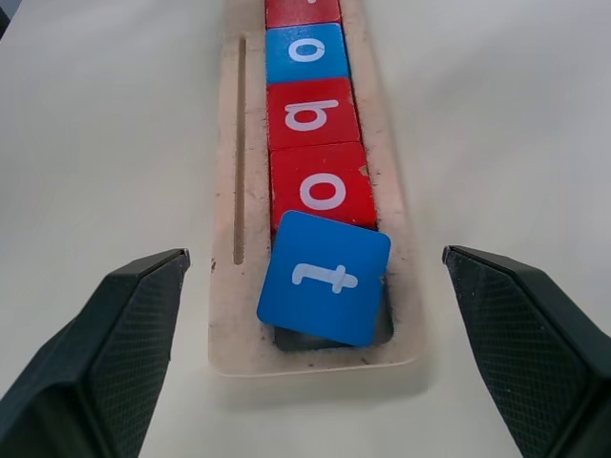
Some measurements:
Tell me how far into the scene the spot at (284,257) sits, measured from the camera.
About 10.3 cm

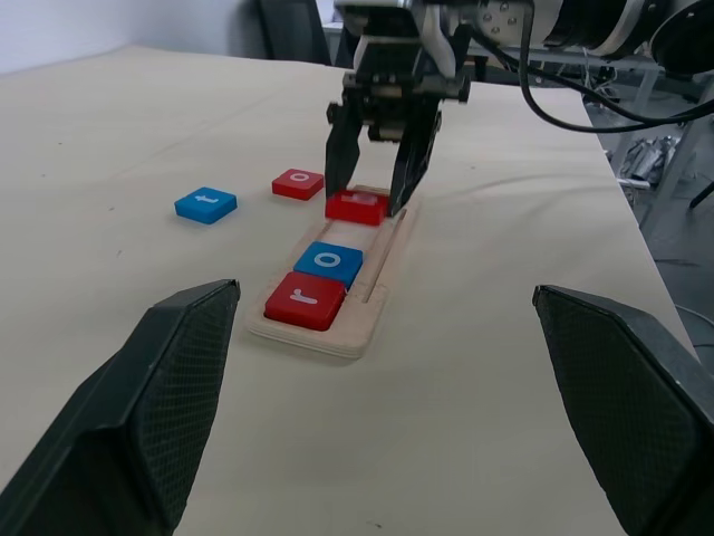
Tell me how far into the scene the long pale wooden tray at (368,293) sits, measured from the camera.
About 23.9 cm

